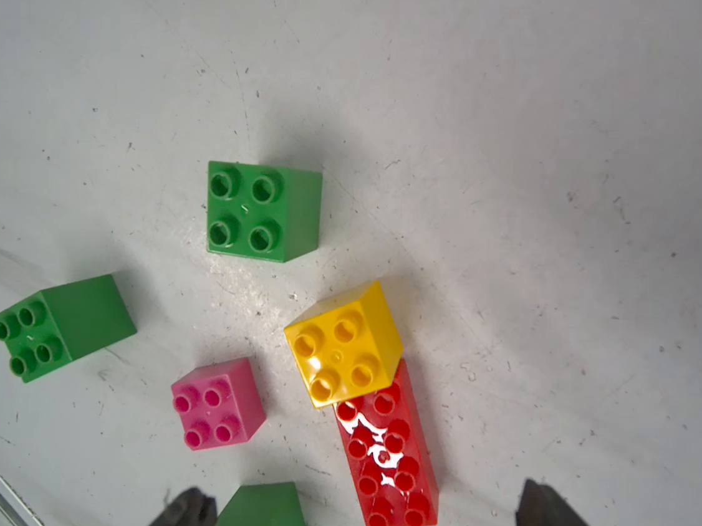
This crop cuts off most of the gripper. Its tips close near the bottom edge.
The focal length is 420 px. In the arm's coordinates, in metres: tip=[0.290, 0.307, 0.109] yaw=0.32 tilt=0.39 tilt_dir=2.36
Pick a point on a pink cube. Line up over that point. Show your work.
Pink cube: at (215, 394)
Where the gripper would land: (401, 384)
Offset right in the image: about -0.085 m
Offset up in the image: about -0.012 m
Image right, in the arm's axes = (cos(yaw), sin(yaw)) = (cos(0.32), sin(0.32)) = (0.949, 0.315)
Image up, in the arm's axes = (-sin(yaw), cos(yaw)) = (-0.315, 0.949)
Move = offset right * image right + offset up * image up = -0.085 * (0.949, 0.315) + (-0.012) * (-0.315, 0.949) = (-0.077, -0.038) m
New position = tip + move = (0.290, 0.307) + (-0.077, -0.038) = (0.213, 0.269) m
Distance to move = sqrt((-0.077)^2 + (-0.038)^2) = 0.086 m
Already lined up (within 0.02 m)? 0.086 >= 0.02, so no
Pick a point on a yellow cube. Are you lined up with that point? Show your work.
Yellow cube: at (344, 339)
Where the gripper would land: (401, 384)
Offset right in the image: about -0.019 m
Offset up in the image: about 0.021 m
Image right, in the arm's axes = (cos(yaw), sin(yaw)) = (cos(0.32), sin(0.32)) = (0.949, 0.315)
Image up, in the arm's axes = (-sin(yaw), cos(yaw)) = (-0.315, 0.949)
Move = offset right * image right + offset up * image up = -0.019 * (0.949, 0.315) + 0.021 * (-0.315, 0.949) = (-0.025, 0.014) m
New position = tip + move = (0.290, 0.307) + (-0.025, 0.014) = (0.265, 0.321) m
Distance to move = sqrt((-0.025)^2 + 0.014^2) = 0.029 m
Lined up (within 0.02 m)? 0.029 >= 0.02, so no
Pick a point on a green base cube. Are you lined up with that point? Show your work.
Green base cube: at (70, 318)
Where the gripper would land: (401, 384)
Offset right in the image: about -0.146 m
Offset up in the image: about 0.020 m
Image right, in the arm's axes = (cos(yaw), sin(yaw)) = (cos(0.32), sin(0.32)) = (0.949, 0.315)
Image up, in the arm's axes = (-sin(yaw), cos(yaw)) = (-0.315, 0.949)
Move = offset right * image right + offset up * image up = -0.146 * (0.949, 0.315) + 0.020 * (-0.315, 0.949) = (-0.145, -0.027) m
New position = tip + move = (0.290, 0.307) + (-0.145, -0.027) = (0.145, 0.280) m
Distance to move = sqrt((-0.145)^2 + (-0.027)^2) = 0.147 m
Lined up (within 0.02 m)? 0.147 >= 0.02, so no
